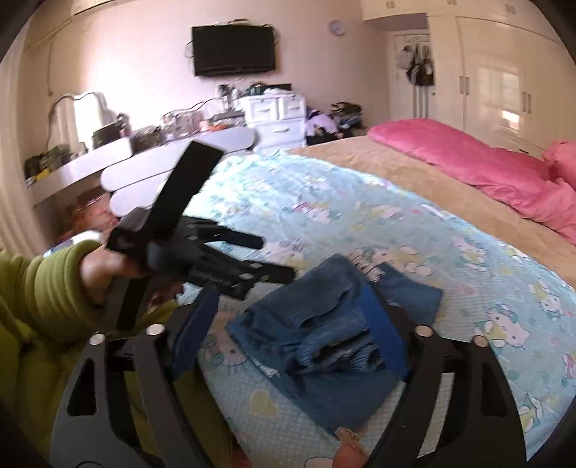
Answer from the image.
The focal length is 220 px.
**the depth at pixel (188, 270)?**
roughly 5.7 inches

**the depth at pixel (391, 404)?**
roughly 6.0 inches

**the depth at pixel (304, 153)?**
roughly 39.4 inches

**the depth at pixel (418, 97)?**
roughly 95.9 inches

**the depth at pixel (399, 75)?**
roughly 97.7 inches

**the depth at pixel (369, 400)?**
roughly 6.2 inches

